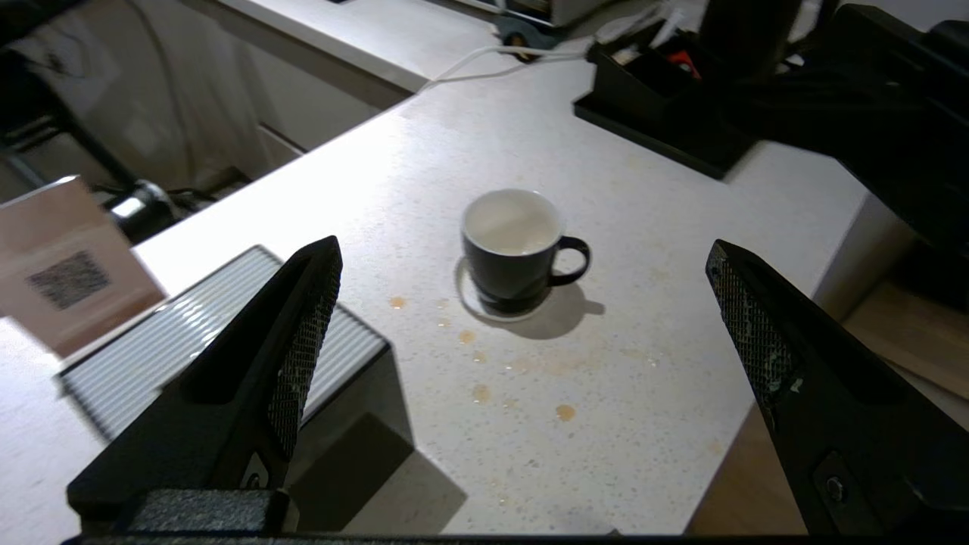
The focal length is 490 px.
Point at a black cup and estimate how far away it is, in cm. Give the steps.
Location: (512, 225)
Edge pixels: (483, 195), (547, 293)
Apparent size = sqrt((547 - 483)**2 + (293 - 195)**2) = 117 px
Physical size ~ 11.3 cm
Depth = focal length * physical size / apparent size = 490 * 11.3 / 117 = 47.3 cm
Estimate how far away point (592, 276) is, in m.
0.522
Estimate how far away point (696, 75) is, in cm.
71.0
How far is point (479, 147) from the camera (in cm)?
66.9
